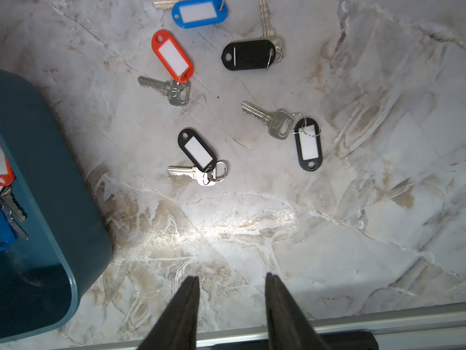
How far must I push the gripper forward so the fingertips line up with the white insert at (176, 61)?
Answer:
14.8 centimeters
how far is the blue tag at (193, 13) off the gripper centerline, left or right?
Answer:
left by 3.6 centimeters
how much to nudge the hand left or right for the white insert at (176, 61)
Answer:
left by 5.6 centimeters
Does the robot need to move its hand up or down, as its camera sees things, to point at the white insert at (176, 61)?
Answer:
up
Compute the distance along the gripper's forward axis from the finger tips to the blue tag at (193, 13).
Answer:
14.5 centimeters
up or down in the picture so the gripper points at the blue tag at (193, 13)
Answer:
up
